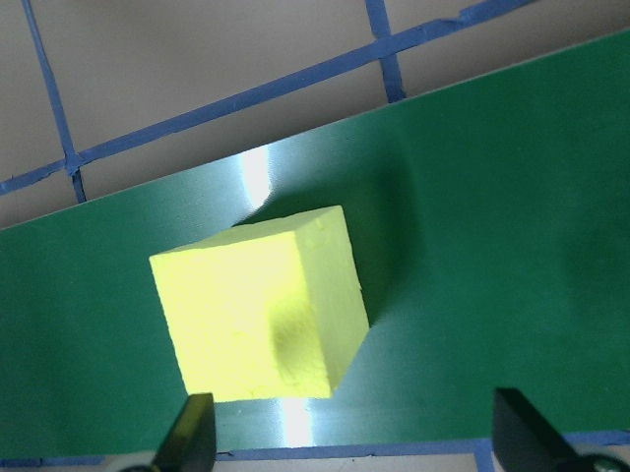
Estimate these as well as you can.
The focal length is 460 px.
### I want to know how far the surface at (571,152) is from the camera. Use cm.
17.3

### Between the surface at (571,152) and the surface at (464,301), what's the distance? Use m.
0.072

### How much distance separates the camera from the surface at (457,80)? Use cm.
24.5

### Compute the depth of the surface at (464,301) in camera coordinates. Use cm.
19.5

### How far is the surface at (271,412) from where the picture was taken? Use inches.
9.2

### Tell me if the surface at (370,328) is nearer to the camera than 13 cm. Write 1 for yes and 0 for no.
0

